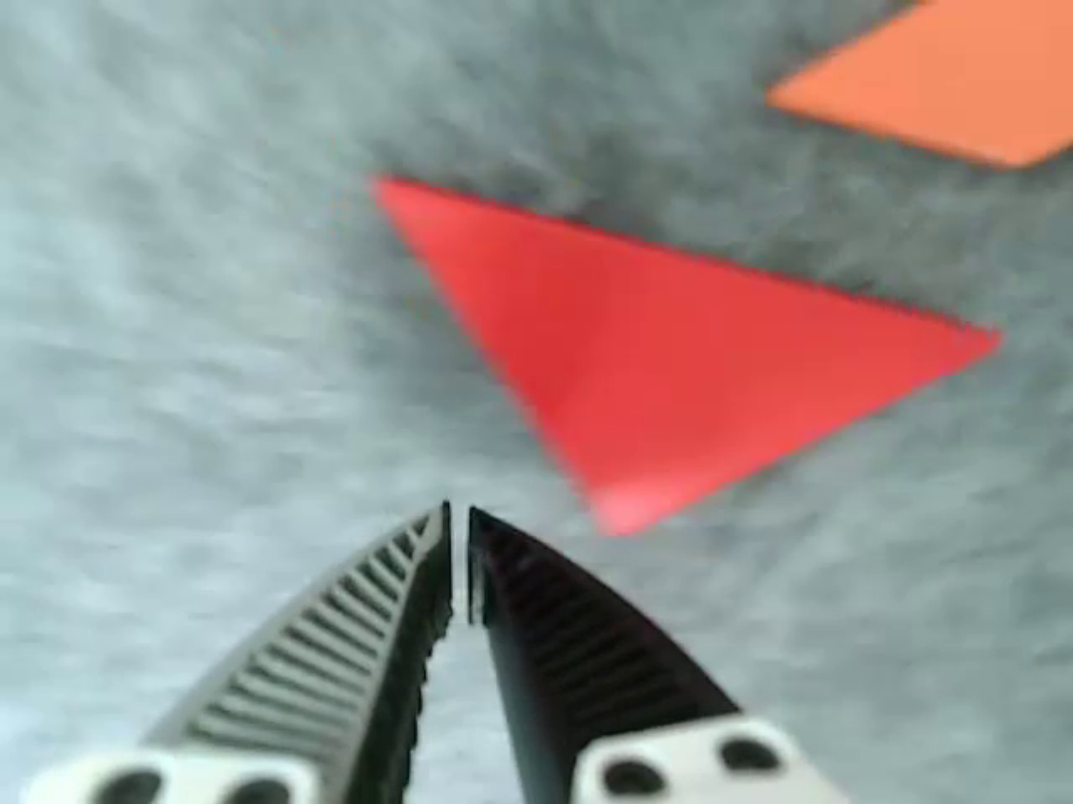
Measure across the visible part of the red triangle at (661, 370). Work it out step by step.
True size ≈ 5.2 cm
Edge pixels: (621, 533), (690, 257)
Apparent size = √((690 - 621)² + (533 - 257)²) = 284 px
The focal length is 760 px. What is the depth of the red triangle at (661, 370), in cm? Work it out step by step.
Distance = focal length × true size / apparent size = 760 × 5.2 / 284 = 13.9 cm
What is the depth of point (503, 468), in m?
0.141
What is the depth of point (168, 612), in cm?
16.0
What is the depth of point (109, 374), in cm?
13.9
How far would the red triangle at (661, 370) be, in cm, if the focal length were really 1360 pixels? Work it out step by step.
Distance = focal length × true size / apparent size = 1360 × 5.2 / 284 = 24.9 cm
